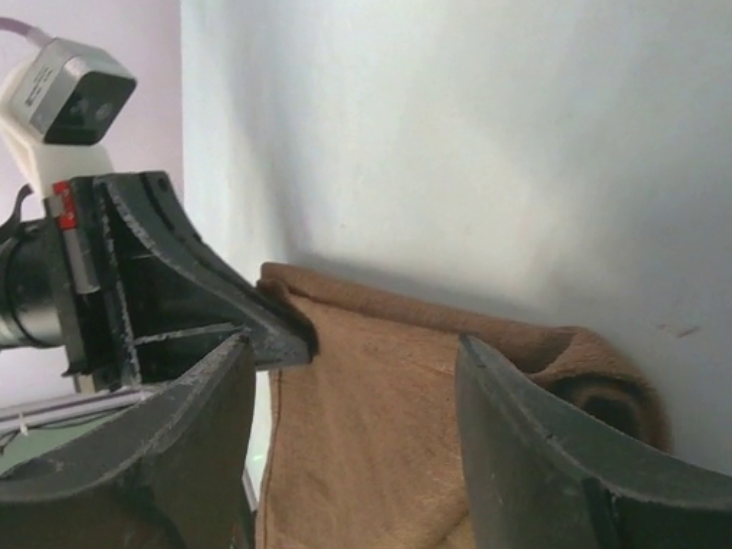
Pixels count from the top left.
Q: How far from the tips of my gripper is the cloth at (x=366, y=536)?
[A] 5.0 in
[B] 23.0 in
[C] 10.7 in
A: A
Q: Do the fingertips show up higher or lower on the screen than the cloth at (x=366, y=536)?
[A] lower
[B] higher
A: B
